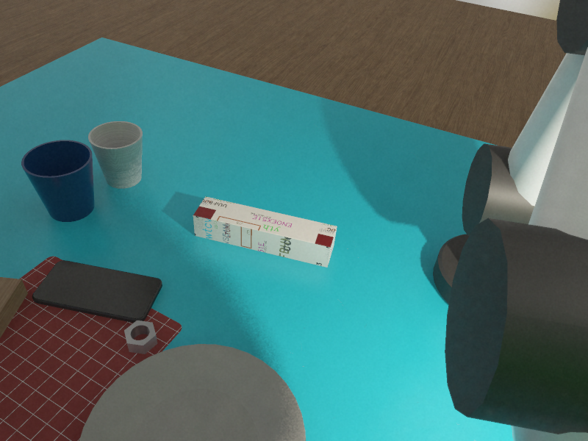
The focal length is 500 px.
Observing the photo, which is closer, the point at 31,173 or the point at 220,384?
the point at 220,384

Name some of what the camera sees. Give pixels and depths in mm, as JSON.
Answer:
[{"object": "phone", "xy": [98, 291], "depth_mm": 624}, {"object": "cup", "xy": [65, 189], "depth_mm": 677}, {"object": "box", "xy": [264, 231], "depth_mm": 679}]

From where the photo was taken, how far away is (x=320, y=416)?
530 millimetres

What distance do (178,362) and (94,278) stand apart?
0.574ft

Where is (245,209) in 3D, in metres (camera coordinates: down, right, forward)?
(-0.015, -0.068, 0.710)

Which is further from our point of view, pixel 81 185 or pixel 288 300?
pixel 81 185

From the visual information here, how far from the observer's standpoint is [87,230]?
715 millimetres

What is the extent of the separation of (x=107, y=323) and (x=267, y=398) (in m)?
0.216

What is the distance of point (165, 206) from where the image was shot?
76.4cm

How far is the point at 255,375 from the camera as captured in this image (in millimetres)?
544

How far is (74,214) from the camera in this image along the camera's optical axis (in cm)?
71.7

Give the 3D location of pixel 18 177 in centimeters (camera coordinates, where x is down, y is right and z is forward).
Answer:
(-6.8, -43.4, 79.3)

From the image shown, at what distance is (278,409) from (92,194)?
420 mm

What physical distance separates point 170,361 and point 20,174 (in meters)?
0.451

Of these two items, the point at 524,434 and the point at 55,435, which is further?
the point at 55,435

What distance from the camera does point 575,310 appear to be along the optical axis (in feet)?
0.746

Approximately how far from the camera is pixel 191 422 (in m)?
0.512

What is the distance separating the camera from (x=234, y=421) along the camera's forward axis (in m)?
0.515
